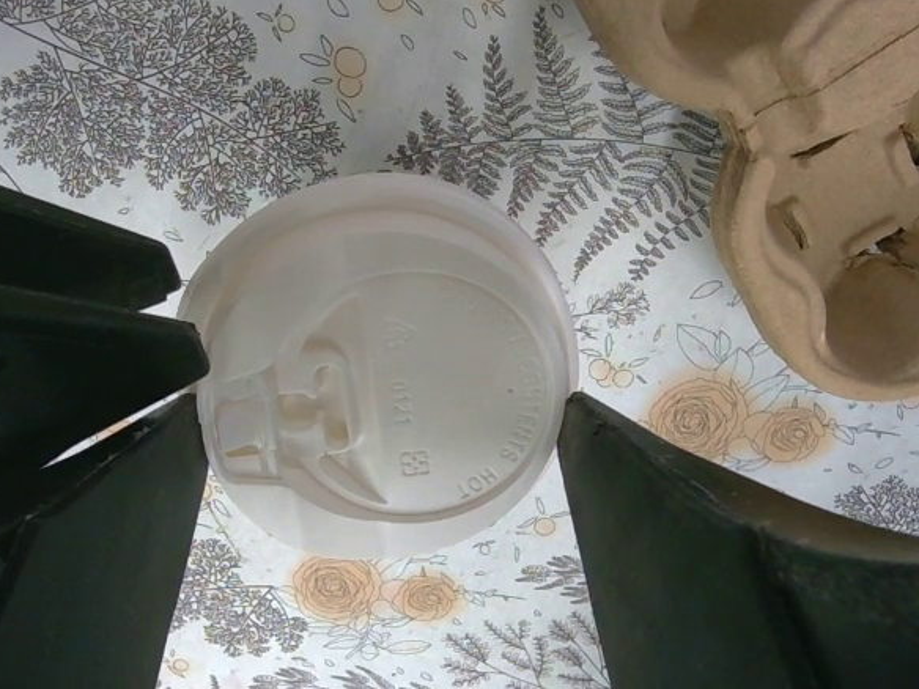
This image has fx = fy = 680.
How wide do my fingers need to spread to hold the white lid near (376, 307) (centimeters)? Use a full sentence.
Width-wise, the white lid near (376, 307) comes in at 7.7 cm.

